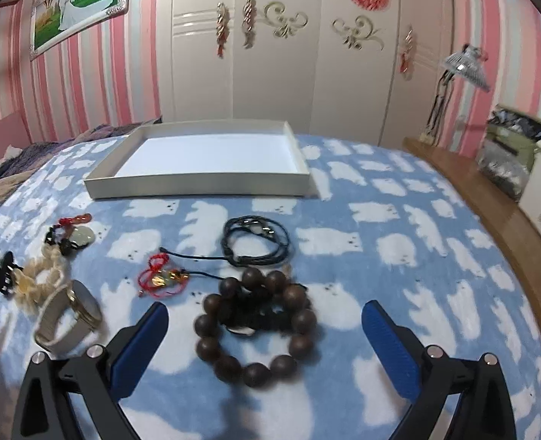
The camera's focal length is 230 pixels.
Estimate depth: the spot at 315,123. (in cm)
114.4 cm.
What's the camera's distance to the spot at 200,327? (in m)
0.153 m or so.
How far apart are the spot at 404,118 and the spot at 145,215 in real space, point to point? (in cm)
Looks like 133.6 cm.
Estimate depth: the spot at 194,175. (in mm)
Somewhere near 282 mm.
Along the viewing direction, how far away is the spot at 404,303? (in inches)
It's roughly 7.5 in from the lens.
